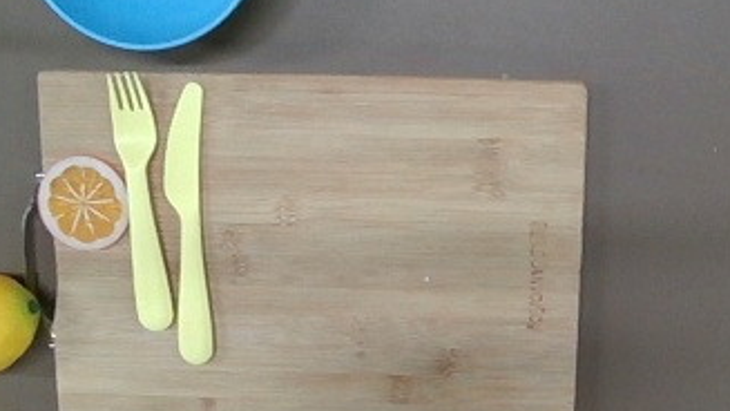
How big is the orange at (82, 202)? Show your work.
Real span ~ 5.7 cm
Edge pixels: (82, 157), (82, 249)
Apparent span = 249 - 157 = 92 px
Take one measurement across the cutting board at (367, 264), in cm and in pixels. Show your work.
Real span ~ 32.2 cm
Edge pixels: (56, 256), (578, 271)
Apparent span = sqrt((578 - 56)**2 + (271 - 256)**2) = 522 px
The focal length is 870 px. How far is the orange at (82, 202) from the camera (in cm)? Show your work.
Depth = focal length * real span / apparent span = 870 * 5.7 / 92 = 53.9 cm
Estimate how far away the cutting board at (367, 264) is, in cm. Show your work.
Depth = focal length * real span / apparent span = 870 * 32.2 / 522 = 53.7 cm
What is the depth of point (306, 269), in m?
0.53
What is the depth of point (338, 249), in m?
0.53
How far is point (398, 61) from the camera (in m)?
0.52
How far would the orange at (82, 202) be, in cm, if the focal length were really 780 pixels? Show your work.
Depth = focal length * real span / apparent span = 780 * 5.7 / 92 = 48.3 cm
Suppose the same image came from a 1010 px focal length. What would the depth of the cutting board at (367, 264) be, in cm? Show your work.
Depth = focal length * real span / apparent span = 1010 * 32.2 / 522 = 62.3 cm
